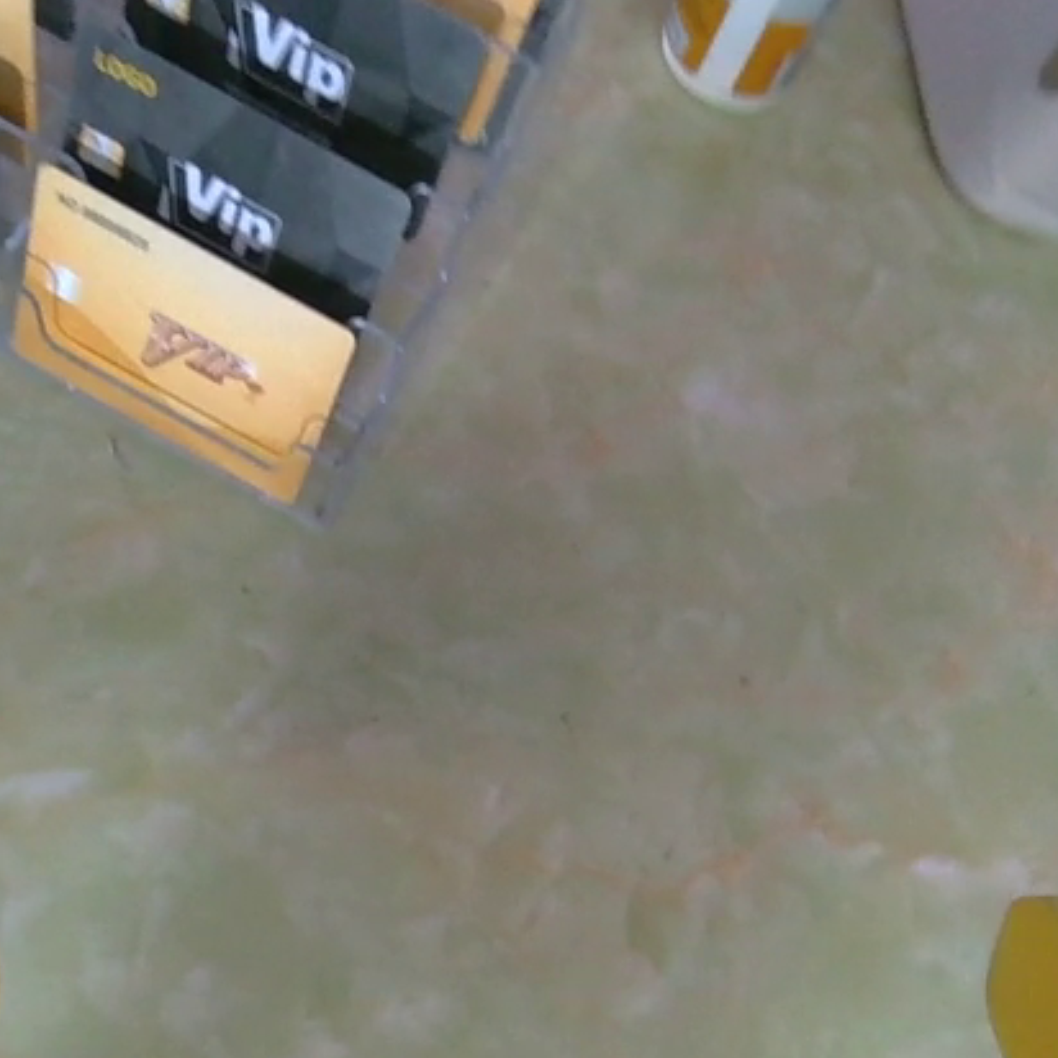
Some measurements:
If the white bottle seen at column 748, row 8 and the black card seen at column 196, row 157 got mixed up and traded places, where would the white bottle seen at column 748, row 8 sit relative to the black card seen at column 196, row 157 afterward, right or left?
Left
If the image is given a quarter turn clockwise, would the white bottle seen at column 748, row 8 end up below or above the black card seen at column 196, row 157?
Below
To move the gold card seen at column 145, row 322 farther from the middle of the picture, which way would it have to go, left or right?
Left
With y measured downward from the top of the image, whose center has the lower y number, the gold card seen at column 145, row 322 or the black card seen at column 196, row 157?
The black card
